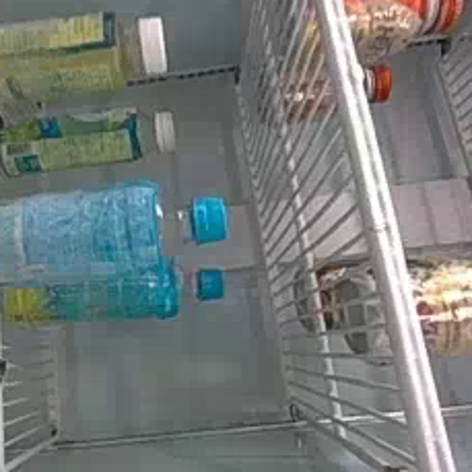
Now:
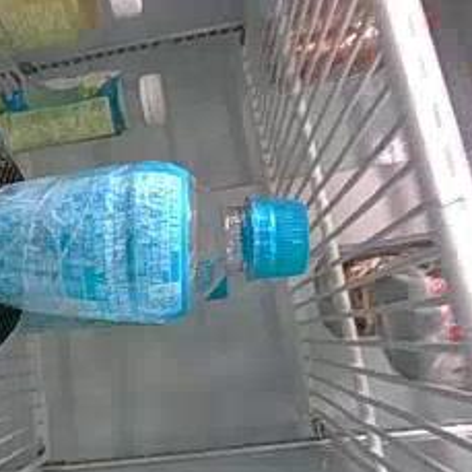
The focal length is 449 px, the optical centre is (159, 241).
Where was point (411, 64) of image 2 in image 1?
[359, 137]
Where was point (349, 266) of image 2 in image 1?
[321, 274]
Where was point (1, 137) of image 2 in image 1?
[37, 158]
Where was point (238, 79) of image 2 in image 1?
[232, 113]
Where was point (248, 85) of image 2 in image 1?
[241, 117]
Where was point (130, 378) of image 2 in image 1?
[133, 370]
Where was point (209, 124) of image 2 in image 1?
[206, 151]
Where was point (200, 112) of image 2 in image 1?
[199, 140]
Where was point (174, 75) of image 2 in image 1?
[178, 108]
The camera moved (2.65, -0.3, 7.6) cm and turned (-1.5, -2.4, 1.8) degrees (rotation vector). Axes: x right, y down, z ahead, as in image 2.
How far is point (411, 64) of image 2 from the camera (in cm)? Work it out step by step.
In image 1: (359, 137)
Lens distortion: small
With the camera's turn undone = (359, 137) rotated by (1.5, 2.4, -1.8) degrees = (380, 116)
Shift in y = 116 - 64 = 52 px
Pixels from centre = 116 - 241 = -125 px
Depth = (focal length * move down - pixels from centre * move ahead) / shift = (449 * (-0.3) - (-125) * 7.6) / 52 = (-134.7 - (-950)) / 52 = 815.3 / 52 = 15.7 cm
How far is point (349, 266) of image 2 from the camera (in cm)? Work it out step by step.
In image 1: (321, 274)
Lens distortion: small
With the camera's turn undone = (321, 274) rotated by (1.5, 2.4, -1.8) degrees = (343, 257)
Shift in y = 257 - 266 = -9 px, too small to triangulate
Estimated depth: about 32.0 cm
